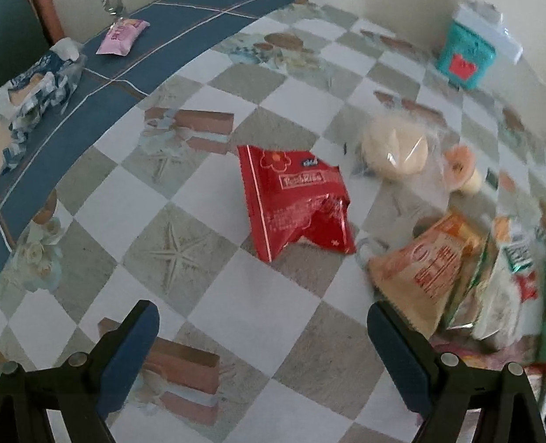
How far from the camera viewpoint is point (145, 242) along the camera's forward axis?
18.2cm

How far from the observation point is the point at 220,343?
0.520 ft

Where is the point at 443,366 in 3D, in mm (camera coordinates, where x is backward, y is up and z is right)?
(-61, -44, 53)

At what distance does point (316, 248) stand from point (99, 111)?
0.877 ft

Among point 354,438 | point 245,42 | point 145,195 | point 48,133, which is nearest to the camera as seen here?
point 354,438

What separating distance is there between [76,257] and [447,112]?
42.1 cm

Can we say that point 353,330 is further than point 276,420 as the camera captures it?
Yes

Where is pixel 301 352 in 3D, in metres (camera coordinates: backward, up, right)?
(-0.159, -0.084, 0.019)

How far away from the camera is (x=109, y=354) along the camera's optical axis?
6.4 centimetres

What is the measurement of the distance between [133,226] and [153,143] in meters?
0.081

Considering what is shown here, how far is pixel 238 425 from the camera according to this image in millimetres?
136

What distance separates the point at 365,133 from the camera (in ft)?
0.689

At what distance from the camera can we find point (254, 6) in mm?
352

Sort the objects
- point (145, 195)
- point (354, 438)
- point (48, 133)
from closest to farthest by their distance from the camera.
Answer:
point (354, 438)
point (145, 195)
point (48, 133)

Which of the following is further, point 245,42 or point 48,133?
point 245,42

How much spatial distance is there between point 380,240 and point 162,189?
0.570ft

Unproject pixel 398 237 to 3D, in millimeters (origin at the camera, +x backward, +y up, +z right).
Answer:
(-196, -12, 99)

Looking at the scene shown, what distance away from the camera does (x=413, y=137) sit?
0.582 ft

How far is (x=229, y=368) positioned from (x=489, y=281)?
18.7cm

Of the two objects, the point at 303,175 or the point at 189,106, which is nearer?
the point at 303,175

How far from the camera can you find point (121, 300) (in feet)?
0.538

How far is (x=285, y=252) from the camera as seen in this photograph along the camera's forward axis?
18.6 cm

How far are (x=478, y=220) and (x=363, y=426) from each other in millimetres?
210
